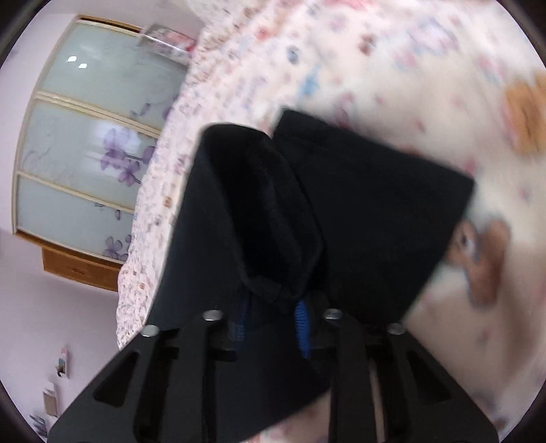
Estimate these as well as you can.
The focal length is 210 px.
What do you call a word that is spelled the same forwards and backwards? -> A word that reads the same in both directions is called a palindrome.
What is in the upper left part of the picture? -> Pale panels with purple flowers
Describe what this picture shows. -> A gripper reaches toward a dark, folded garment lying on a pale patterned bed cover, with flower-decorated panels in the background.
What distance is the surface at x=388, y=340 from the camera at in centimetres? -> It's 6 centimeters away.
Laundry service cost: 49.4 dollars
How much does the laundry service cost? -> 49.4 dollars
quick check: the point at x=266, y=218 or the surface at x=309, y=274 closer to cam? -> The surface at x=309, y=274, by the look of it.
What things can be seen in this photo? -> A dark piece of clothing, a patterned bed cover, pale panels decorated with purple flowers, and dark gripper fingers are in view.
